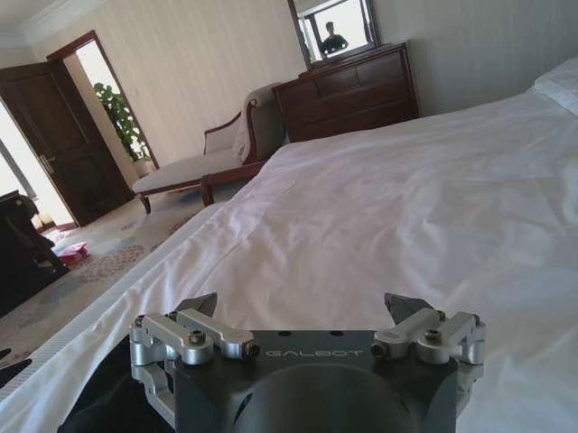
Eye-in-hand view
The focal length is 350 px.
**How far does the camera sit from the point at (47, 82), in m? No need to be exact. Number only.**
4.4

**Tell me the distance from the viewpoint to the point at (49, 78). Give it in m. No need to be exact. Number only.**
4.4

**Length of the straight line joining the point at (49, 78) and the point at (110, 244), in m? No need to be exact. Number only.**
2.5

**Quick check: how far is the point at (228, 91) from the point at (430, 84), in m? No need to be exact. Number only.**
2.0

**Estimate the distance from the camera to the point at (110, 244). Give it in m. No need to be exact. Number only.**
3.5

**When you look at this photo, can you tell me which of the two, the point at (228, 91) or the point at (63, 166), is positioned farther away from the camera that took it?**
point at (63, 166)

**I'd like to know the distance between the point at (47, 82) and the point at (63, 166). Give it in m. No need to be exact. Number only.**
1.1

